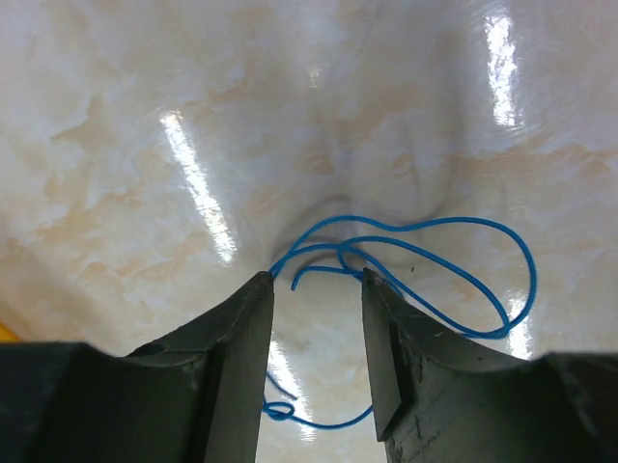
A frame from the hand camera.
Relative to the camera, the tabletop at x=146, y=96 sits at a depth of 12.8 cm.
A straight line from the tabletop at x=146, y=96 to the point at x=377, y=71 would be 7.8 cm long.
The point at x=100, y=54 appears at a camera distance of 12.3 cm.
